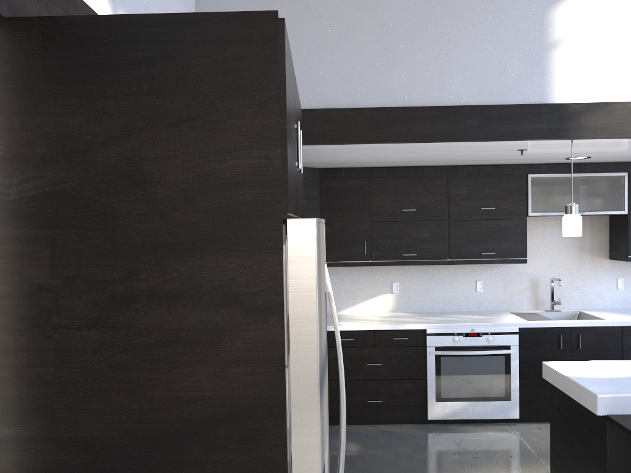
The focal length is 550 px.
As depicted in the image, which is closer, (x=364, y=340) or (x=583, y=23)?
(x=583, y=23)

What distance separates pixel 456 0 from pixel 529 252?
305 cm

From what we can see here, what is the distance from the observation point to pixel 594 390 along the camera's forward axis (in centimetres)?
254

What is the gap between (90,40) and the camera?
111 cm

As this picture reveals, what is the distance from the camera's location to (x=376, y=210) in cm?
502

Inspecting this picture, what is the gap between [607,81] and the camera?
9.82 ft

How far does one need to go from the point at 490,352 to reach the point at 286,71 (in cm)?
405

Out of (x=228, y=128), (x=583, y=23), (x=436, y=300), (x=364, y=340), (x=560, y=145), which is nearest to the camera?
(x=228, y=128)

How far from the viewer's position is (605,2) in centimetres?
298

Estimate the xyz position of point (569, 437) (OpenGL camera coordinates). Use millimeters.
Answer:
(1329, -1008, -2858)

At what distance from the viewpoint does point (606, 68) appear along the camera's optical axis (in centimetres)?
299

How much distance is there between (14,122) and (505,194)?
454 centimetres

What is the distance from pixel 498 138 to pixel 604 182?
2576 millimetres

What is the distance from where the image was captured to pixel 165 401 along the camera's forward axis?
114 centimetres

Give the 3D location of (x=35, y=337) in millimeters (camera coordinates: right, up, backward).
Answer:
(-582, -193, -1135)

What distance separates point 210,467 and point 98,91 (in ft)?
2.65

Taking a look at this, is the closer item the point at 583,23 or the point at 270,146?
the point at 270,146

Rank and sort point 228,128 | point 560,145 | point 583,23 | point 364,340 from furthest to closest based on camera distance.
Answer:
point 364,340
point 560,145
point 583,23
point 228,128

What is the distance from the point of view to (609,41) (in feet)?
9.79

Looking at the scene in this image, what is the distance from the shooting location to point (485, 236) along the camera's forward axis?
16.5 feet

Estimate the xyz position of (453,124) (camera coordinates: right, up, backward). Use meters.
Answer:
(0.75, 0.66, -2.99)

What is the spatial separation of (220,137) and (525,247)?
175 inches

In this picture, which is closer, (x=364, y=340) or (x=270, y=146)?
(x=270, y=146)
